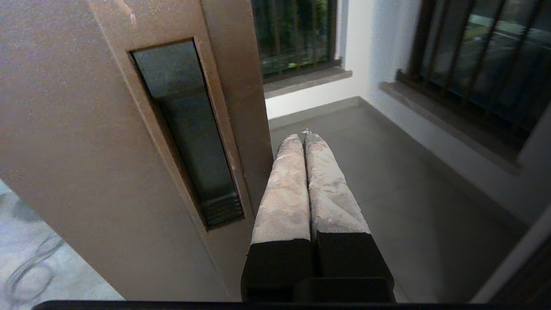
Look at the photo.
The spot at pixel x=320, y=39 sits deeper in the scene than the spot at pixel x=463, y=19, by 2 feet.
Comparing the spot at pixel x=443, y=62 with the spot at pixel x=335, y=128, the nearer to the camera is the spot at pixel x=443, y=62.
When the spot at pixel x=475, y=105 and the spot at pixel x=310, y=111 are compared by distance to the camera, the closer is the spot at pixel x=475, y=105.
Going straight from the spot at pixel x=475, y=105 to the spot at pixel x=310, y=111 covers 3 feet.
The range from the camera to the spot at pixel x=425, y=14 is 5 feet.
